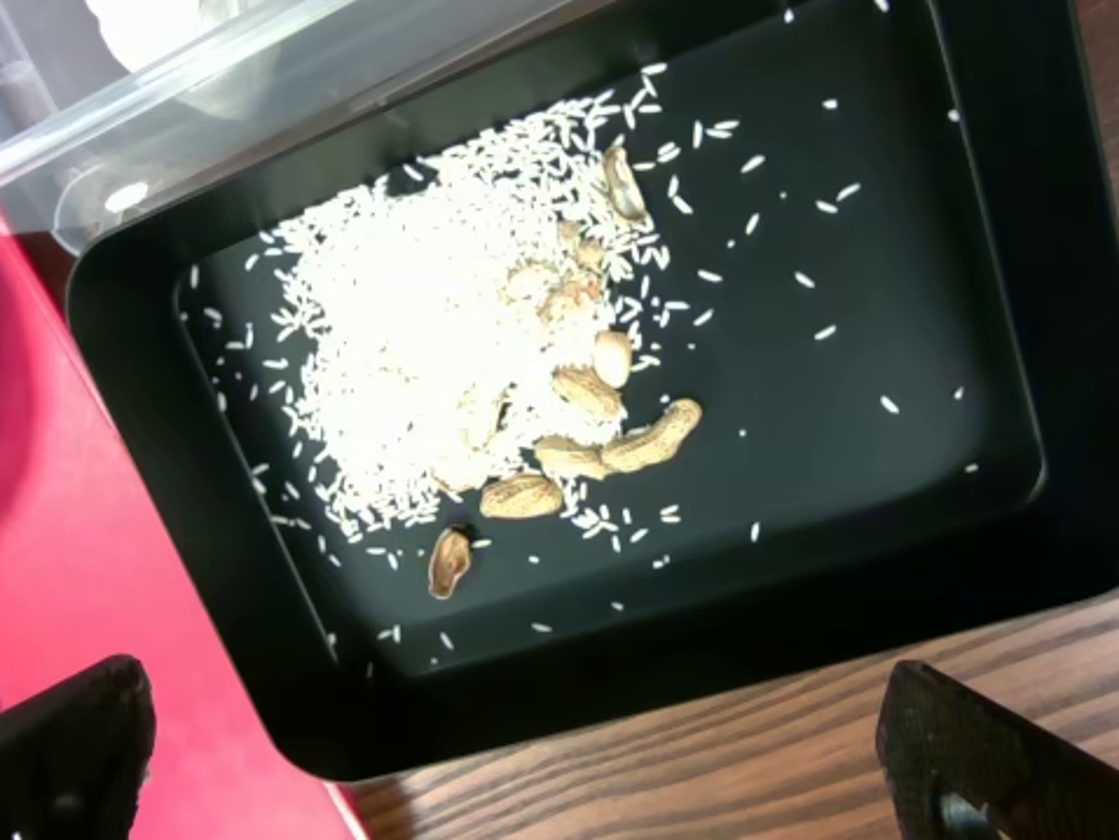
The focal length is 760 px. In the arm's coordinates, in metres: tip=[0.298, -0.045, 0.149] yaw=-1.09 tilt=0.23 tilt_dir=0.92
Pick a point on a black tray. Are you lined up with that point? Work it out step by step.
Black tray: pixel (914, 548)
Going straight down, the gripper lands at: (565, 421)
Gap right in the image: about 0.112 m
Gap up in the image: about -0.038 m
Image right, in the arm's axes = (cos(yaw), sin(yaw)) = (cos(-1.09), sin(-1.09)) = (0.462, -0.887)
Image up, in the arm's axes = (-sin(yaw), cos(yaw)) = (0.887, 0.462)
Move = gap right * image right + gap up * image up = 0.112 * (0.462, -0.887) + (-0.038) * (0.887, 0.462) = (0.018, -0.117) m
Goal = tip + move = (0.298, -0.045) + (0.018, -0.117) = (0.316, -0.162) m
Distance to move = sqrt(0.018^2 + (-0.117)^2) = 0.118 m
Lined up (within 0.02 m)? 0.118 >= 0.02, so no
